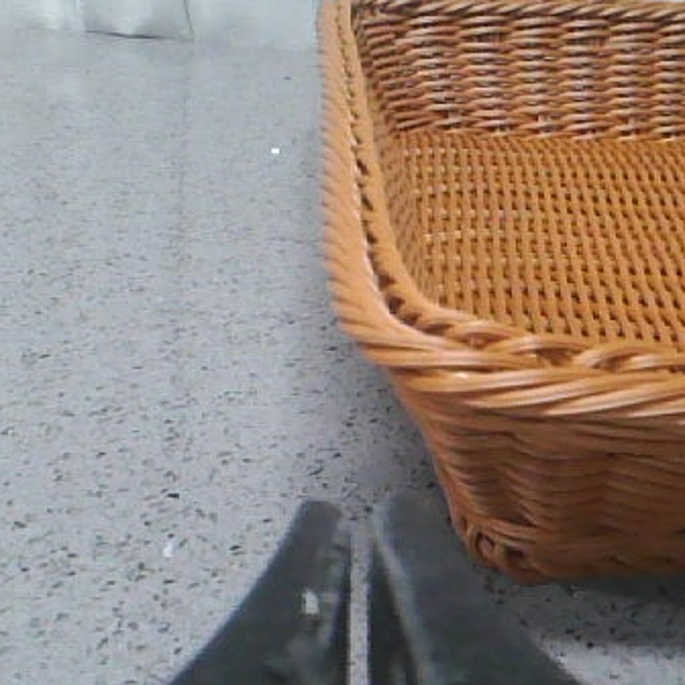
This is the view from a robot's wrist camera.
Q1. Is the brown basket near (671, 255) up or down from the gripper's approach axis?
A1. Down.

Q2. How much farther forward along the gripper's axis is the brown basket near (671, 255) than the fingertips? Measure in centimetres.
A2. About 24.0 cm.

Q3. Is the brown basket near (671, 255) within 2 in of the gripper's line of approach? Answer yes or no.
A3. no

